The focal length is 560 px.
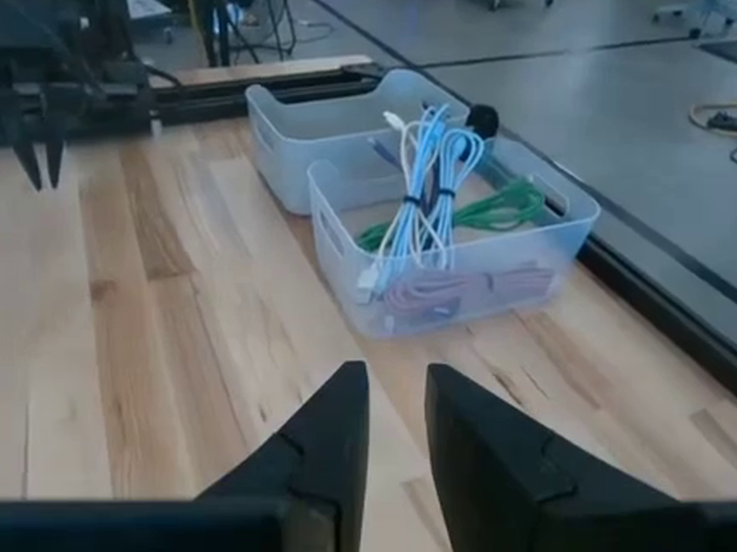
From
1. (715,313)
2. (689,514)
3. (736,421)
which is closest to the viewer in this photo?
(689,514)

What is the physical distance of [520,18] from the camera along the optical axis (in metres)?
4.427

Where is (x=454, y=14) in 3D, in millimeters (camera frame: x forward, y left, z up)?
(4390, -664, 2026)

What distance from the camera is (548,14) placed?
4.542 metres

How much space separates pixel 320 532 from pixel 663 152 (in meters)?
3.155

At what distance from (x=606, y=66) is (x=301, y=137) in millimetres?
3682

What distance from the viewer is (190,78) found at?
759 mm

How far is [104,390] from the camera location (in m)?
0.356

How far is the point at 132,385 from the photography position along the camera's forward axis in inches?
14.21

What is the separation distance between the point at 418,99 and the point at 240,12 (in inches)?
119.54

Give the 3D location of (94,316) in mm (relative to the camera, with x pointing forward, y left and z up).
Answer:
(408, 205, -30)

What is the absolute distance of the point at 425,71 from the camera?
3388 millimetres

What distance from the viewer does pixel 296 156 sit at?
48.1 centimetres

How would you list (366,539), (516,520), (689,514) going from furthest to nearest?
1. (366,539)
2. (516,520)
3. (689,514)

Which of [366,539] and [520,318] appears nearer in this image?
[366,539]

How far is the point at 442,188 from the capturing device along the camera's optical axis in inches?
18.23

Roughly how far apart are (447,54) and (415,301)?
359.1 cm

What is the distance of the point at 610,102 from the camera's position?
323.2 centimetres

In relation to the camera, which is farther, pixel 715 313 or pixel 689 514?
pixel 715 313

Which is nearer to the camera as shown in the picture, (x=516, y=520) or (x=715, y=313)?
(x=516, y=520)

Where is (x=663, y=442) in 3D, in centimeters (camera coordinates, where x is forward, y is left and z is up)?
(35.8, -18.7, -10.6)

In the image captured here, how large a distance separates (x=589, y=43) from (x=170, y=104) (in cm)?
401.4

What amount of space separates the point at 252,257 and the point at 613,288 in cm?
30.4
